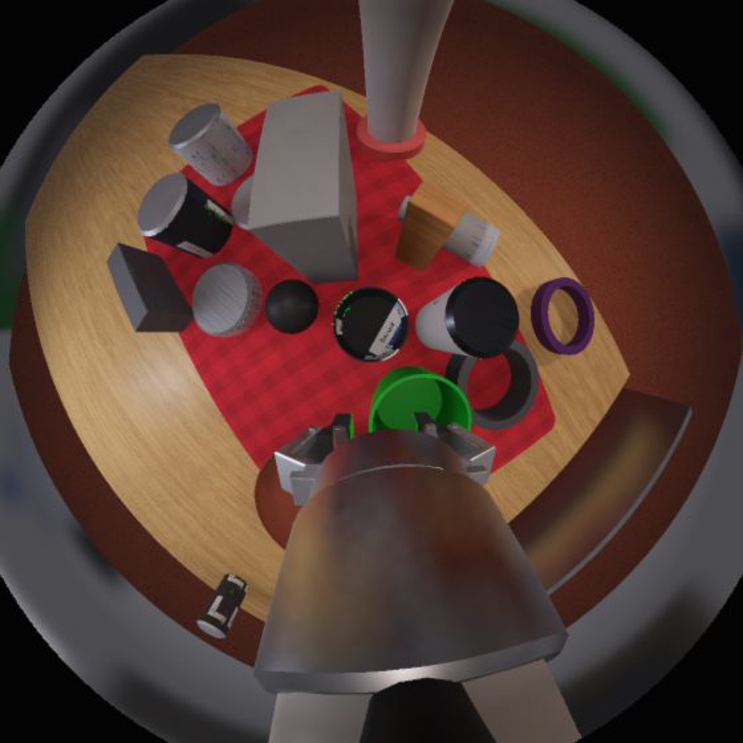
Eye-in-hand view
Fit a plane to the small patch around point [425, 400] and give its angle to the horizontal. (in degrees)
Roughly 0 deg.

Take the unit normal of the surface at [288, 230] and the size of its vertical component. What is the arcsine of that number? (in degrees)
Roughly 0 deg.

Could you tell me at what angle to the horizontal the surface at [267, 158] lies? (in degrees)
Roughly 0 deg.

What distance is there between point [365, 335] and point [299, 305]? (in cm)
Roughly 8.2cm.

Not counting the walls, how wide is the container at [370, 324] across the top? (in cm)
Roughly 7.0cm.

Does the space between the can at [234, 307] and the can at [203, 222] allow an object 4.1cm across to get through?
No.

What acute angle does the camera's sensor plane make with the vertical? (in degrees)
Roughly 83 deg.

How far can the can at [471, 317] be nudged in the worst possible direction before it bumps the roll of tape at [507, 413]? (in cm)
Roughly 0.7cm.

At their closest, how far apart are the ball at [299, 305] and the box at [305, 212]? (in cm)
Roughly 0.4cm.

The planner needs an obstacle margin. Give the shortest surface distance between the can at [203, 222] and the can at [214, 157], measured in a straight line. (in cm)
Roughly 3.6cm.

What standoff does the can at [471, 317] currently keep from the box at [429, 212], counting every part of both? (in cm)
Roughly 3.5cm.

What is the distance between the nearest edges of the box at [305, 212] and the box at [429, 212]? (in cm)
Roughly 4.1cm.

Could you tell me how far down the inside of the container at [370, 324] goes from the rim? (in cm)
Roughly 3.2cm.

